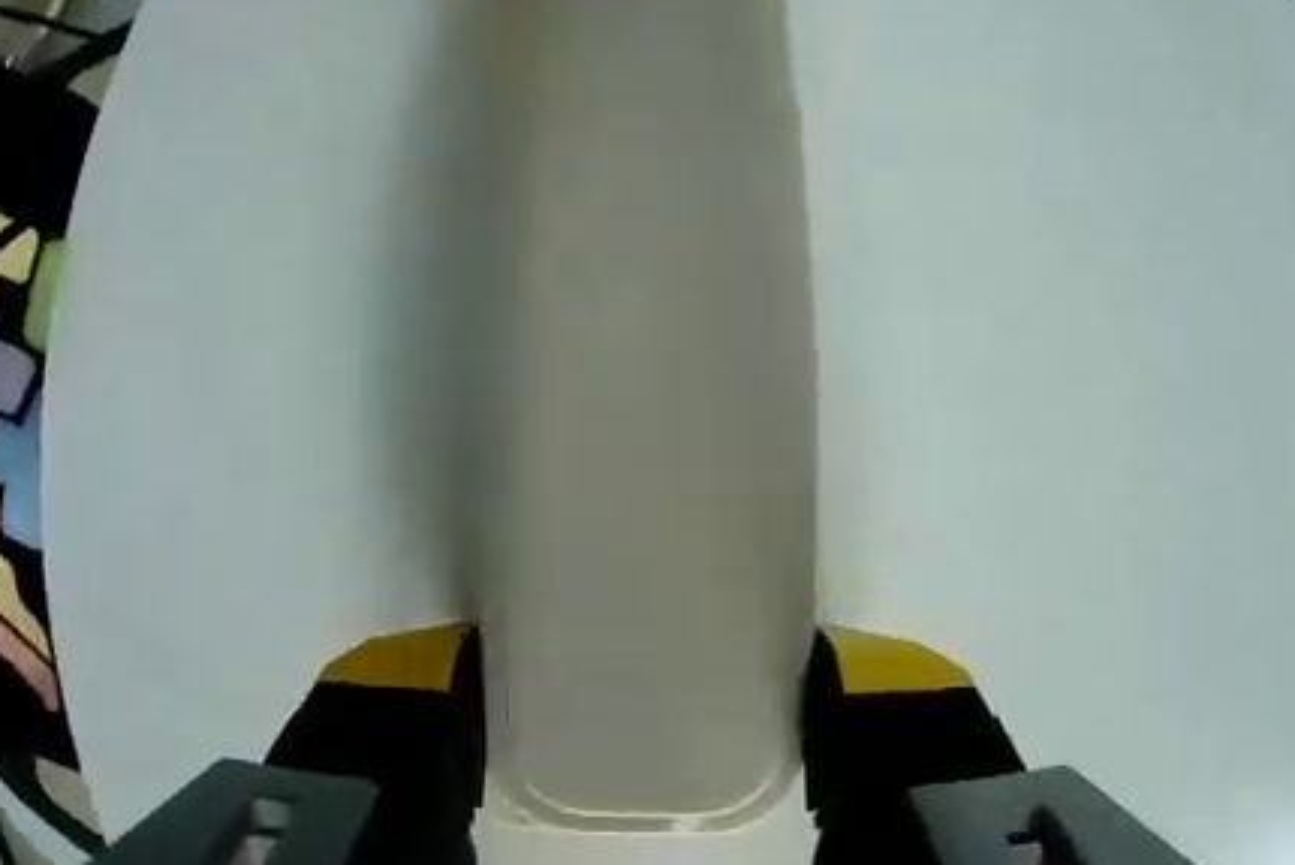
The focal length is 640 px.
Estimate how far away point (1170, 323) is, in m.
0.132
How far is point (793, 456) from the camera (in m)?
0.096
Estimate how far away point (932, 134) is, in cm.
14.0
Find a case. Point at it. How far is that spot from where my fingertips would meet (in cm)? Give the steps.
Where the fingertips would meet: pixel (702, 606), depth ≈ 12.8 cm
Case: pixel (642, 290), depth ≈ 9.7 cm
Ahead = object depth - fingertip depth = 9.7 - 12.8 = -3.1 cm
Right of the fingertips ≈ -1.2 cm
Down from the fingertips ≈ -6.4 cm
Distance = √(ahead² + right² + down²) = √((-3.1)² + (-1.2)² + (-6.4)²) = 7.2 cm
